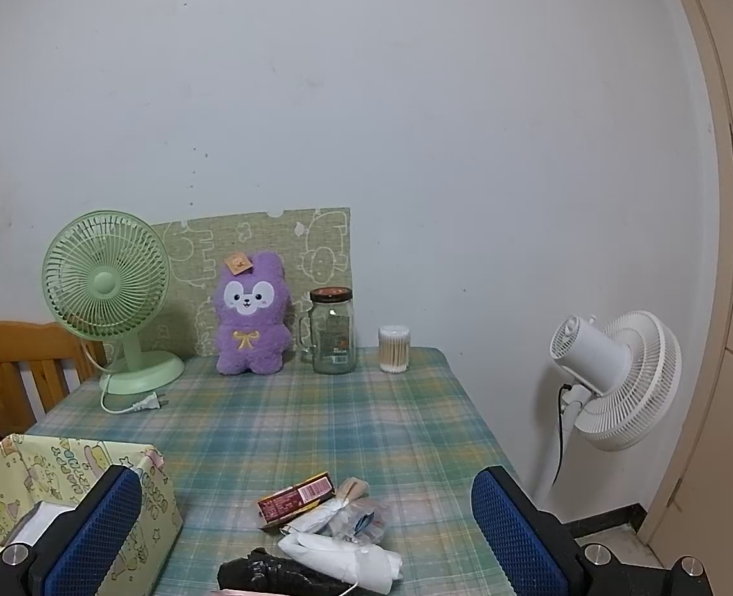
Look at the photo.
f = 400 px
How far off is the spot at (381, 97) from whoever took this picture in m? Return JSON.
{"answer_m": 0.697}
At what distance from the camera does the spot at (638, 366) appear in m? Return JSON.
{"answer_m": 0.611}
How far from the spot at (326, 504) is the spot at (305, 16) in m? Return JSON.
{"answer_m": 0.825}
